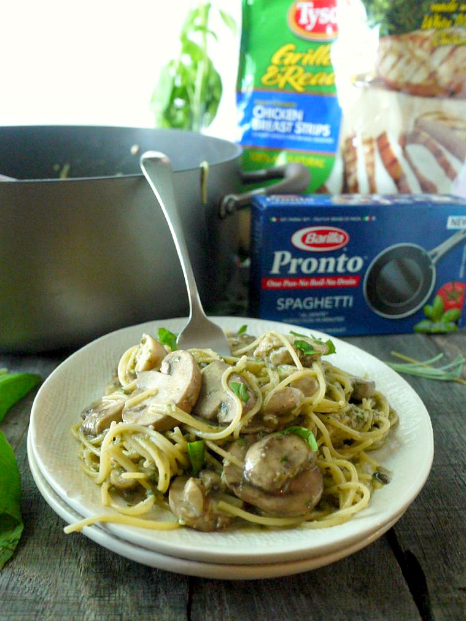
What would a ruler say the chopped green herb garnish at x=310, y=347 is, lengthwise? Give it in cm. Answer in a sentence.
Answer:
The actual length of the chopped green herb garnish at x=310, y=347 is close to 2.4 cm.
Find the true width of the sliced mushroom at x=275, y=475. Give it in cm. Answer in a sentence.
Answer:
The true width of the sliced mushroom at x=275, y=475 is 4.9 cm.
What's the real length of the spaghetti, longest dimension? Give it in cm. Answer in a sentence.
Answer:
The real-world length of the spaghetti comes to approximately 16.5 cm.
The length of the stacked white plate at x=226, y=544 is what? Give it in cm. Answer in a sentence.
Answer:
The length of the stacked white plate at x=226, y=544 is about 18.8 cm.
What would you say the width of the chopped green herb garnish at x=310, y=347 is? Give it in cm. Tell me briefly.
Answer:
The chopped green herb garnish at x=310, y=347 measures 1.0 cm across.
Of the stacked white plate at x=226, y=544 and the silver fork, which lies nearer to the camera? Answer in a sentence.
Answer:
In this photo, of the stacked white plate at x=226, y=544 and the silver fork, the one closer to the camera is the stacked white plate.
